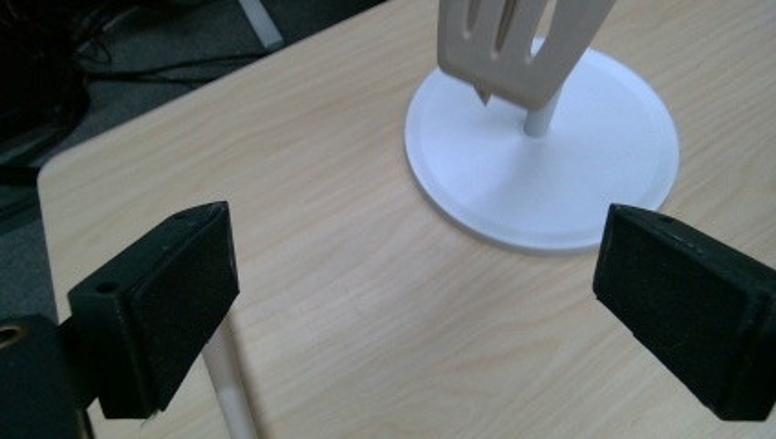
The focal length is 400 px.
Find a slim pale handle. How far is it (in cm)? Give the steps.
Position in the image: (233, 394)
Edge pixels: (213, 384), (241, 377)
Span in pixels = √((241 - 213)² + (384 - 377)²) = 29 px
True span ≈ 1.8 cm
Depth = focal length · true span / span in pixels = 400 · 1.8 / 29 = 24.8 cm
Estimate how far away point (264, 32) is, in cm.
135.2
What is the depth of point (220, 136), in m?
0.357
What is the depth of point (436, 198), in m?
0.297
